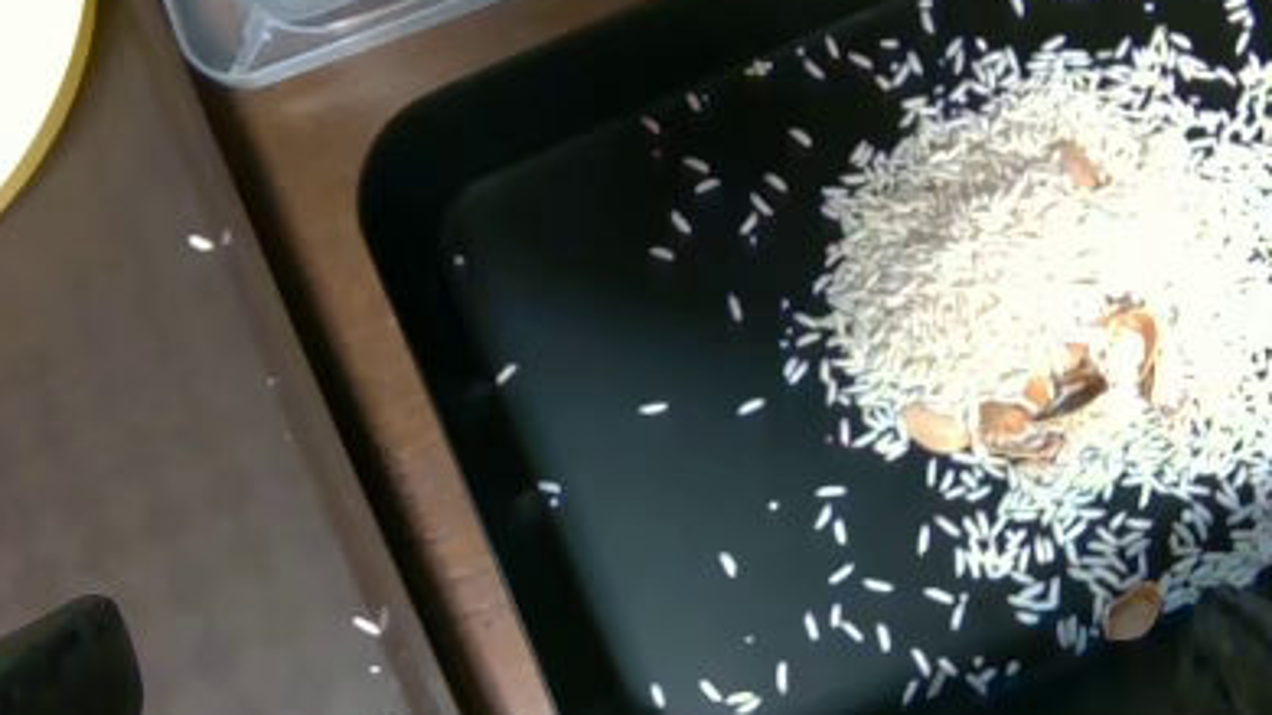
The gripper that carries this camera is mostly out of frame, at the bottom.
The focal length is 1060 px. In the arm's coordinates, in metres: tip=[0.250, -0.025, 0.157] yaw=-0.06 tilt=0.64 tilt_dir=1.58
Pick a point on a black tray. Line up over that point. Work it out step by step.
Black tray: at (520, 184)
Where the gripper would land: (676, 587)
Error right in the image ≈ -0.040 m
Error up in the image ≈ 0.101 m
Image right, in the arm's axes = (cos(yaw), sin(yaw)) = (cos(-0.06), sin(-0.06)) = (0.998, -0.060)
Image up, in the arm's axes = (-sin(yaw), cos(yaw)) = (0.060, 0.998)
Move = error right × image right + error up × image up = -0.040 × (0.998, -0.060) + 0.101 × (0.060, 0.998) = (-0.034, 0.103) m
Goal = tip + move = (0.250, -0.025) + (-0.034, 0.103) = (0.216, 0.078) m
Distance to move = √((-0.034)² + 0.103²) = 0.108 m
Lined up before the move (within 0.02 m)? 0.108 ≥ 0.02, so no
